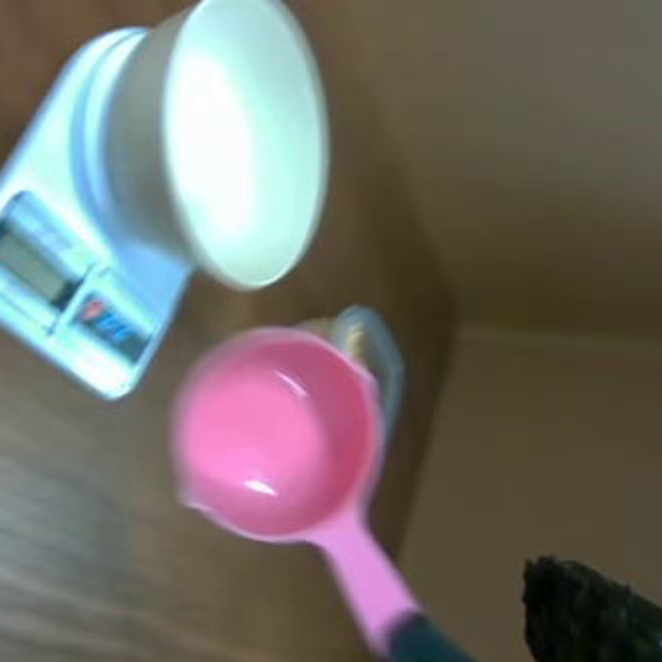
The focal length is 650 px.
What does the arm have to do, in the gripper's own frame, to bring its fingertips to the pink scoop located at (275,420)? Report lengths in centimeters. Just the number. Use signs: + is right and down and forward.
(1, 6, 15)
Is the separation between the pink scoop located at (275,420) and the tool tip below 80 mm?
no
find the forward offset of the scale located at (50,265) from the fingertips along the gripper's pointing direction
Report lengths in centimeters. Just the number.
28
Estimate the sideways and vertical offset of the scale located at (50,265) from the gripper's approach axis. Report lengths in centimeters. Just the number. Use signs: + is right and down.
(-11, 4)
